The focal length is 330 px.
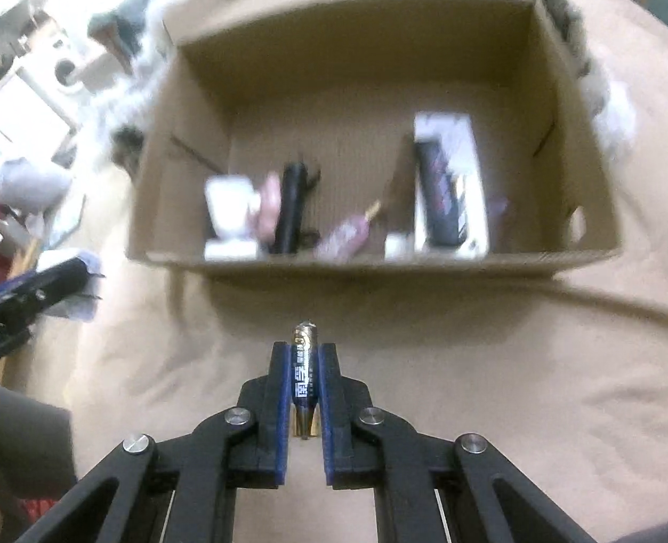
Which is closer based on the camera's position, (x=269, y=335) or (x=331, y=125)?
(x=269, y=335)

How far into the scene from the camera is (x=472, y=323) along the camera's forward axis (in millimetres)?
208

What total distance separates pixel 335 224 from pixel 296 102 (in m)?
0.14

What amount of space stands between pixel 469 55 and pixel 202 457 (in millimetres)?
311

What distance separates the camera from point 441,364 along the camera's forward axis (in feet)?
0.66

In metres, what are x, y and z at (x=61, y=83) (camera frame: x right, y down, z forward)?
(-2.157, -1.540, 1.609)

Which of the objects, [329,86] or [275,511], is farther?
[329,86]

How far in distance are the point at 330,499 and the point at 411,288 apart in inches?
6.09

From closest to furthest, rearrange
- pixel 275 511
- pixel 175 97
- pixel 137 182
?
pixel 275 511
pixel 137 182
pixel 175 97

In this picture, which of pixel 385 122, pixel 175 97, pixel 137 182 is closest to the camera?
pixel 137 182

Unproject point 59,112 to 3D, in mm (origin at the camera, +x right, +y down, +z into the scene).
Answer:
(-2164, -1295, 1692)

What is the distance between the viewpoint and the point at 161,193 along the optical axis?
218 mm

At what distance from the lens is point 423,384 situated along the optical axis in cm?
19.8

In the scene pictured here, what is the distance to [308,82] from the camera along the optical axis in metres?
0.27

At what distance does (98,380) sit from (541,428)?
0.37 m

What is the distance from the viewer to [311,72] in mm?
259

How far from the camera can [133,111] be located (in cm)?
29.6

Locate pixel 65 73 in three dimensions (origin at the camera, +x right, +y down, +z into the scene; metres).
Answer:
(-2.157, -1.655, 1.627)

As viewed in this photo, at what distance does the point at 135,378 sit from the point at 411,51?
1.213ft

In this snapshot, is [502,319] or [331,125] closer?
[502,319]

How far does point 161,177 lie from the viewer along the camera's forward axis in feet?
0.71

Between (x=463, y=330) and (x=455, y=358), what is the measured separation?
2.0cm

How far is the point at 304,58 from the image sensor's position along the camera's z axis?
24.1 centimetres
